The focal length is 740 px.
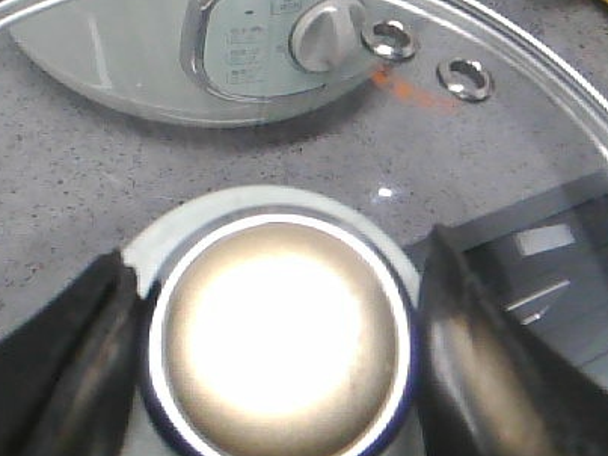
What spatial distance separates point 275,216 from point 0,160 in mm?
293

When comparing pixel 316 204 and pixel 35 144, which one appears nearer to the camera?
pixel 316 204

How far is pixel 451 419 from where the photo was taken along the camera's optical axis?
102 millimetres

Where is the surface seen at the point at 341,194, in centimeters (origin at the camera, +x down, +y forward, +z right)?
(-1.8, 38.3, 2.0)

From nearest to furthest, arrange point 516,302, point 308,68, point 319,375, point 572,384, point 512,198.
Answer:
point 572,384, point 319,375, point 308,68, point 516,302, point 512,198

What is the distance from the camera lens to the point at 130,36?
31.9 cm

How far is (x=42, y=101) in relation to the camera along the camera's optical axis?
15.40 inches

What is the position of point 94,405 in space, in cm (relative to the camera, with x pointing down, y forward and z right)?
(2.2, 9.6, -2.6)

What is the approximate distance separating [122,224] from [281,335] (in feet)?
0.86

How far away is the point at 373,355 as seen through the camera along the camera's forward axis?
0.11 m

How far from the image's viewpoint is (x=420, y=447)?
11.6 centimetres

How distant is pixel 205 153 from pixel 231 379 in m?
0.29

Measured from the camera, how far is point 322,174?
0.39 meters

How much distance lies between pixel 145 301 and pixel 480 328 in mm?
49

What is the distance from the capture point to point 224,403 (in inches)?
4.17

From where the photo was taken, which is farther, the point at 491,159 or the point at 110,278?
the point at 491,159

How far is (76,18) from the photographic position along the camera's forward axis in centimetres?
32.1

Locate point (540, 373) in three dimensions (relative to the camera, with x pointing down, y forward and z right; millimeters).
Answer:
(17, 89, 27)

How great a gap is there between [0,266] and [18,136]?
0.248 feet

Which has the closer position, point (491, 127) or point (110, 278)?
point (110, 278)

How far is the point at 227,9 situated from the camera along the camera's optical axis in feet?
0.98

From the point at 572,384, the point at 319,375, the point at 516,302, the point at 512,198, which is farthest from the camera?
the point at 512,198

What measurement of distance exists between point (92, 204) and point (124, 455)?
0.26m
